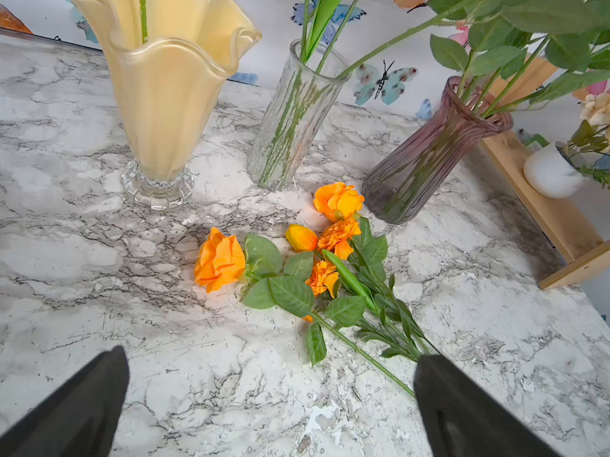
In end-effector terms, how much left/right and up/down until the tool tip points at the yellow ruffled vase?
a. 7.7 cm to the right and 5.6 cm up
b. 7.7 cm to the left and 5.6 cm up
c. 7.7 cm to the right and 5.6 cm down
d. 7.7 cm to the left and 5.6 cm down
Answer: b.
Relative to the gripper, how far over to the left or right is the orange rose at pixel (221, 256)?
a. 5.3 cm to the right
b. 5.3 cm to the left
Answer: b.
Would a 40 cm advance of the TCP along its approach vector fall short of the yellow ruffled vase?
a. No
b. Yes
Answer: a.
How deep is the orange rose at pixel (221, 256) relative to the fingertips, in the gripper's pointing direction?
a. 20.9 cm
b. 10.9 cm
Answer: a.
